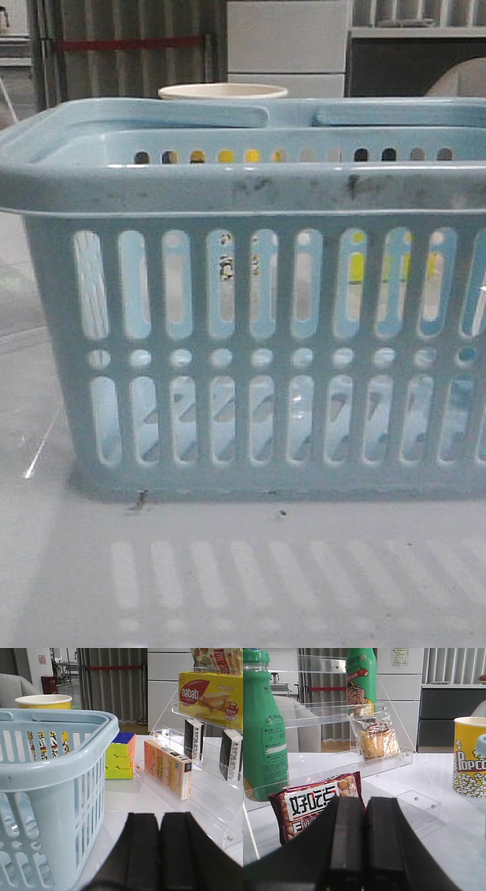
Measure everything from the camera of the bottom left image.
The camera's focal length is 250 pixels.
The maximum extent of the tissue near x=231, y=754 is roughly 85 mm.
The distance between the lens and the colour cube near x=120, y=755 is 556 mm.
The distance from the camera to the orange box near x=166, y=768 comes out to 516 mm.
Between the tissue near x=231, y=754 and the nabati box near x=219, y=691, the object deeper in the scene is the nabati box.
